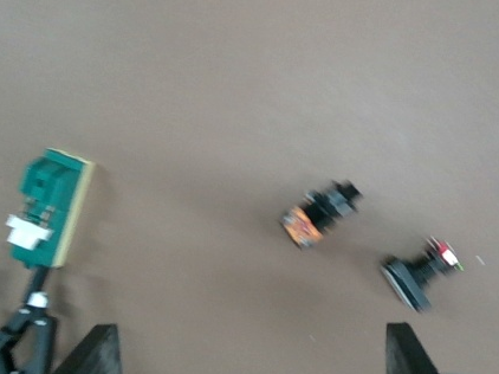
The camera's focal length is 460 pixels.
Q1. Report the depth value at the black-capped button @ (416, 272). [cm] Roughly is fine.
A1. 43

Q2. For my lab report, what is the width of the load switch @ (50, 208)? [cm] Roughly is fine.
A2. 5

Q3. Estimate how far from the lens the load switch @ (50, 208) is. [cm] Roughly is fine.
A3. 45

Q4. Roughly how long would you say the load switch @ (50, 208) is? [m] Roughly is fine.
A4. 0.12

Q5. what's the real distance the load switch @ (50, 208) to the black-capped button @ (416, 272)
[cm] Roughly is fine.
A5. 36

